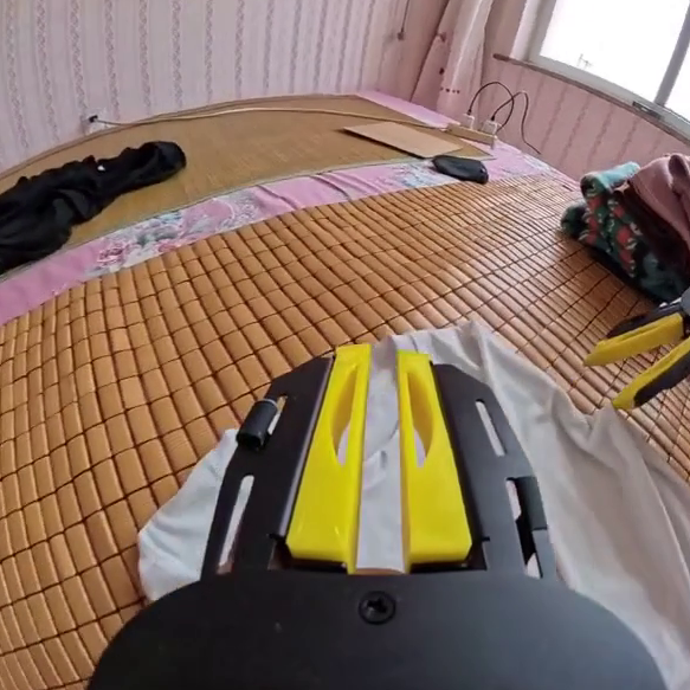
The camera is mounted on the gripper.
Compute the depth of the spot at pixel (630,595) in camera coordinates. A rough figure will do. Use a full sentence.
The distance from the camera to the spot at pixel (630,595) is 19 cm.

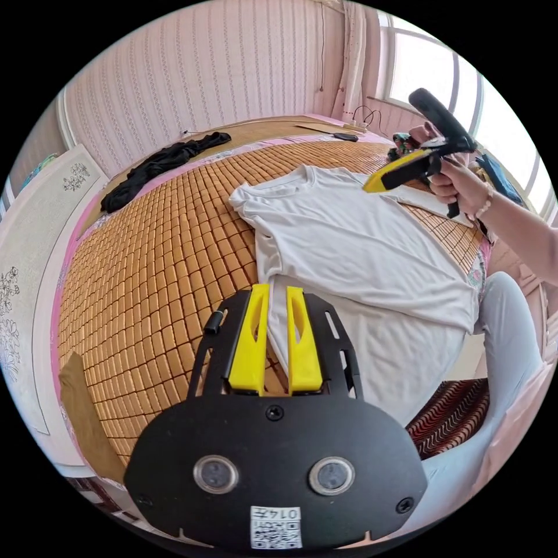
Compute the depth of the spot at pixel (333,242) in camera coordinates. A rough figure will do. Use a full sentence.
The distance from the camera to the spot at pixel (333,242) is 32 cm.

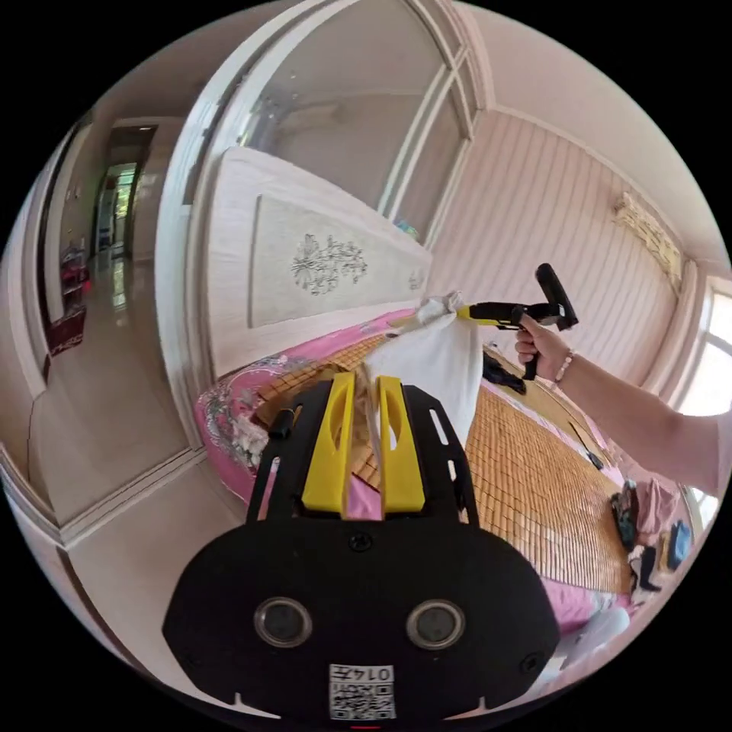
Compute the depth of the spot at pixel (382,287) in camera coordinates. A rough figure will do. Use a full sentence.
The distance from the camera to the spot at pixel (382,287) is 124 cm.

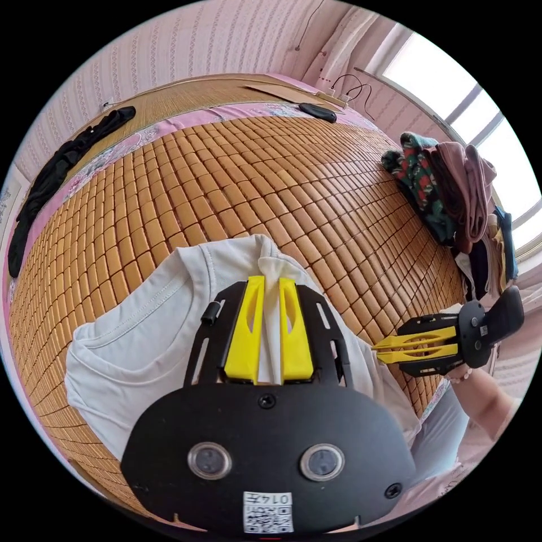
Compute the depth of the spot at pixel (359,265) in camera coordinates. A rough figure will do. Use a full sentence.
The distance from the camera to the spot at pixel (359,265) is 24 cm.

